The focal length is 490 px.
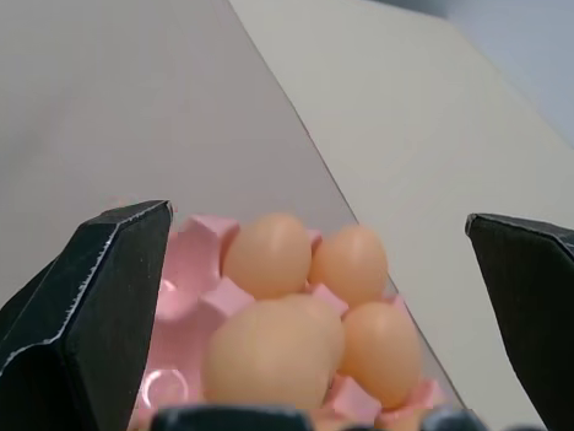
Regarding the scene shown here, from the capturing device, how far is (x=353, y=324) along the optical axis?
20.8 centimetres

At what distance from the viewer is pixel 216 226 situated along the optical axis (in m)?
0.219

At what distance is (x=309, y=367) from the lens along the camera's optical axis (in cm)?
17.5

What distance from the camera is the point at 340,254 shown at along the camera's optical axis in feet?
0.766

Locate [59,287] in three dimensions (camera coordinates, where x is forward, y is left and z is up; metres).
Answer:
(0.063, 0.029, -0.009)

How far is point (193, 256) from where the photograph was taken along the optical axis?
215 millimetres

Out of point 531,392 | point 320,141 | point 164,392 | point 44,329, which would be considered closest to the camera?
point 44,329

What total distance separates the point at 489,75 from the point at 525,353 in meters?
0.691

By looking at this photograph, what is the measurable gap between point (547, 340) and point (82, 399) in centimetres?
6.8

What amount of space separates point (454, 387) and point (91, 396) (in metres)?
0.233

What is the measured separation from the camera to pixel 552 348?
0.245 ft

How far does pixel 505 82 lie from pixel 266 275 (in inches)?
23.85

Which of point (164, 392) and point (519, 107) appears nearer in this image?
point (164, 392)

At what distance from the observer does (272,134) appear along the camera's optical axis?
0.372 m

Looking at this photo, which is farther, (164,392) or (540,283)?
(164,392)

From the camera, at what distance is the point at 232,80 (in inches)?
15.99

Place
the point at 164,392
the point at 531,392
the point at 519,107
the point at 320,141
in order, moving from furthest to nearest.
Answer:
1. the point at 519,107
2. the point at 320,141
3. the point at 164,392
4. the point at 531,392

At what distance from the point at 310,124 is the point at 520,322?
1.091 ft

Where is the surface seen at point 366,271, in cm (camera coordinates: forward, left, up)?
(22.9, -3.7, -2.6)

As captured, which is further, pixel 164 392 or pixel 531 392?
pixel 164 392

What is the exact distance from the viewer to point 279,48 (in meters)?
0.488

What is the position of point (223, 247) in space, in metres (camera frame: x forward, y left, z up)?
(0.219, 0.028, -0.014)

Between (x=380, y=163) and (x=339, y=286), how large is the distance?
0.197 m
